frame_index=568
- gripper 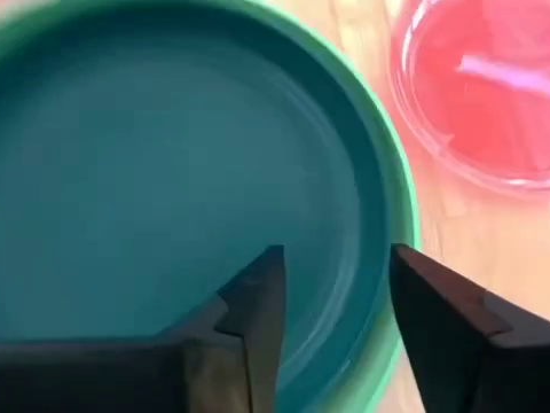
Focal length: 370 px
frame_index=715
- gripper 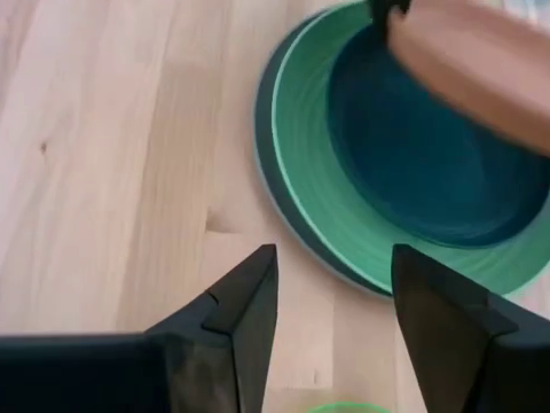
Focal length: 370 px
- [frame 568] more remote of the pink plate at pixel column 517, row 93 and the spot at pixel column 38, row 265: The pink plate at pixel column 517, row 93.
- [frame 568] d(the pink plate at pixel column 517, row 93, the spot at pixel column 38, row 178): 26.3 cm.
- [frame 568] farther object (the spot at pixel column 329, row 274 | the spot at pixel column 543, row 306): The spot at pixel column 543, row 306.
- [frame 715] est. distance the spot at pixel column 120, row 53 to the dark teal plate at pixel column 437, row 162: 25.7 cm.
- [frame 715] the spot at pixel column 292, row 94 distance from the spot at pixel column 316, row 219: 9.1 cm.
